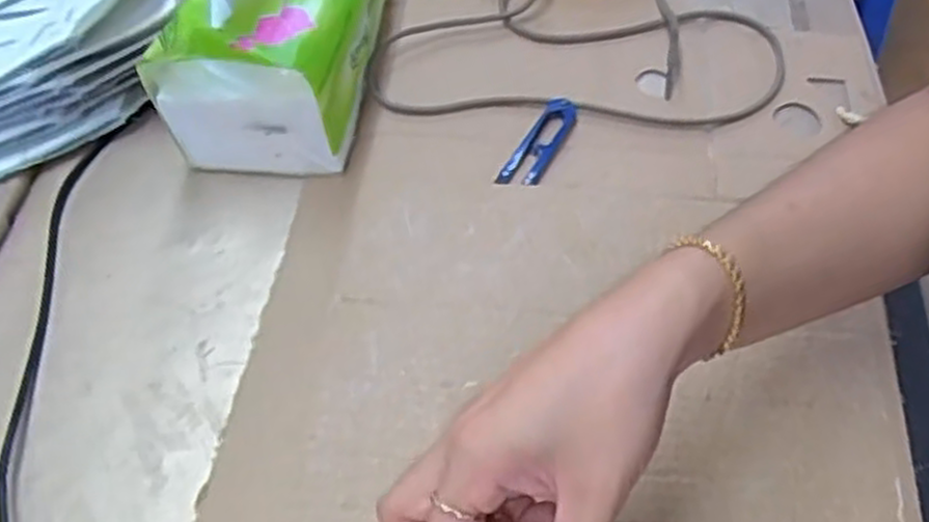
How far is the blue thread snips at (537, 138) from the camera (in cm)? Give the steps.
Edges: (563, 99), (505, 185)
Actual span ≈ 6.5 cm
Apparent span = √((563 - 505)² + (185 - 99)²) = 104 px
Focal length ≈ 810 px
Depth = focal length · actual span / apparent span = 810 · 6.5 / 104 = 50.6 cm
